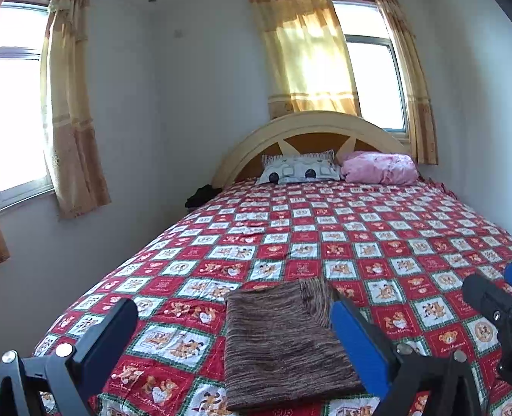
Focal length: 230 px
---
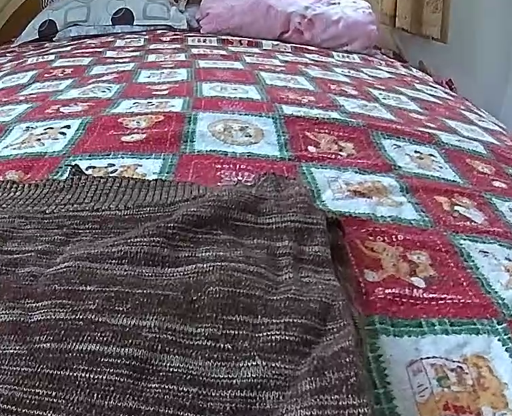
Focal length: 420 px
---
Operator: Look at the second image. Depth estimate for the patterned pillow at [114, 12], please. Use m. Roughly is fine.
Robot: 1.2 m
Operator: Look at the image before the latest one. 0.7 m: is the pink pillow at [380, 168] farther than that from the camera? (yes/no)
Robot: yes
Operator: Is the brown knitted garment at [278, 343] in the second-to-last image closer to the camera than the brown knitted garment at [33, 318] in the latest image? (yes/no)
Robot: no
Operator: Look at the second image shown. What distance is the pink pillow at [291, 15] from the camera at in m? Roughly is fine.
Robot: 1.2 m
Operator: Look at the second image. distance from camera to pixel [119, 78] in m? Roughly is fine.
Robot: 0.6 m
